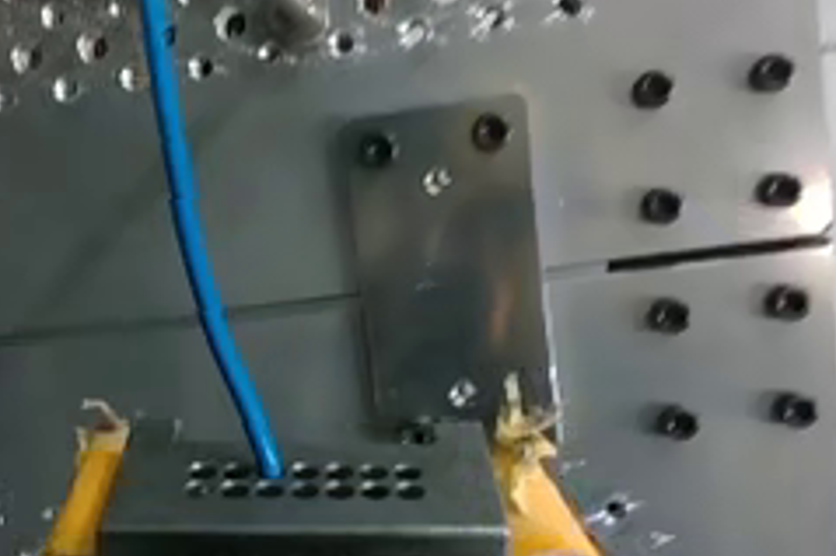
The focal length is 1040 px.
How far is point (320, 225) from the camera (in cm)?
30.2
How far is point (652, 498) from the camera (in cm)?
30.3
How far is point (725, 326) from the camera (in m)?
0.291
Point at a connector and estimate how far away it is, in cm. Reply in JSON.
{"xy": [299, 491], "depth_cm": 11.8}
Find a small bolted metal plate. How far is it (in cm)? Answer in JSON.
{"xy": [445, 264], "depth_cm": 29.5}
